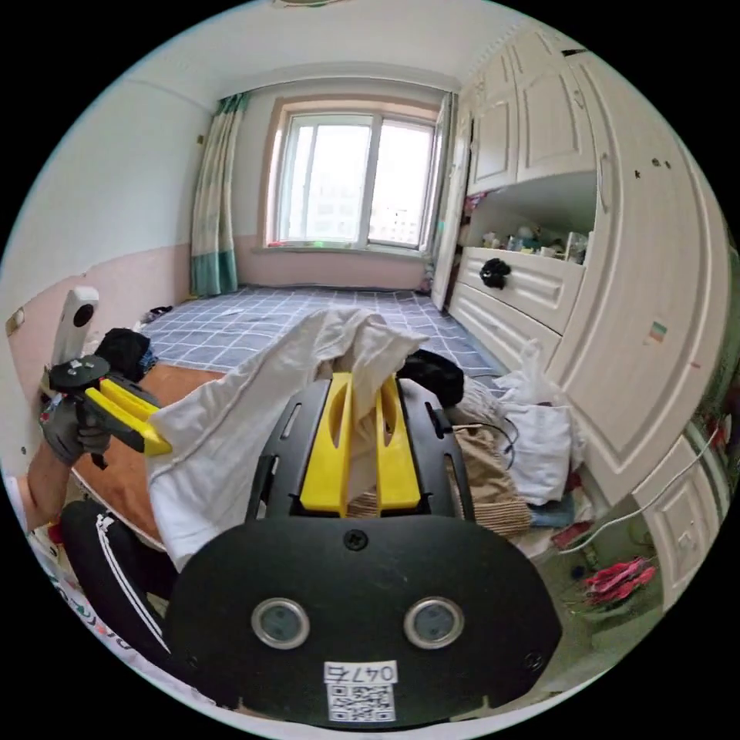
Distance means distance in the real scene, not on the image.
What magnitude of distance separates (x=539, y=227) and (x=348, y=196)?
72.77 inches

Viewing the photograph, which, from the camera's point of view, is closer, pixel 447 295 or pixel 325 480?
pixel 325 480

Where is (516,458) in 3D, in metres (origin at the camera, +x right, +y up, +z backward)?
(0.381, -0.216, -0.475)

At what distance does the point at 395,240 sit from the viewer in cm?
211.7

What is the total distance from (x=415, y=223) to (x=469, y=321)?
1544 mm

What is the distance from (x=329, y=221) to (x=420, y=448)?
258.4 cm

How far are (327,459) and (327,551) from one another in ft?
0.109

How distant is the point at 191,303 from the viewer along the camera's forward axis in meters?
1.566

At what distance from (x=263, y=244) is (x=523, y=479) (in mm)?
2589

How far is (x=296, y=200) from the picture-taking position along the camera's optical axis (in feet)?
5.999

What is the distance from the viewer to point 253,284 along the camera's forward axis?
2.002 meters

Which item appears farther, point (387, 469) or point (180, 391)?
point (180, 391)

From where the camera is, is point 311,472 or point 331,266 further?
point 331,266

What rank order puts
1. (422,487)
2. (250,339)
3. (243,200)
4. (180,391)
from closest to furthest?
1. (422,487)
2. (180,391)
3. (250,339)
4. (243,200)

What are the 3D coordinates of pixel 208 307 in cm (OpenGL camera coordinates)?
(-136.9, 56.7, -145.3)

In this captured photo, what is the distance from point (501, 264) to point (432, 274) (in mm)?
1151

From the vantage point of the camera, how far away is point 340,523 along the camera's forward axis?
0.158 ft

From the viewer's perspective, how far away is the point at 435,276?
1.850 meters

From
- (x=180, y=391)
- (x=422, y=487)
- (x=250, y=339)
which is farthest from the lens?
(x=250, y=339)

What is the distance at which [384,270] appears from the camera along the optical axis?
2034 mm

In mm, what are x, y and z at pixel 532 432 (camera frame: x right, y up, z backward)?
(453, -161, -506)

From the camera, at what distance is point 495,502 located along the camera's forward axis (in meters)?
0.309

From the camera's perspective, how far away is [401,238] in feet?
6.937
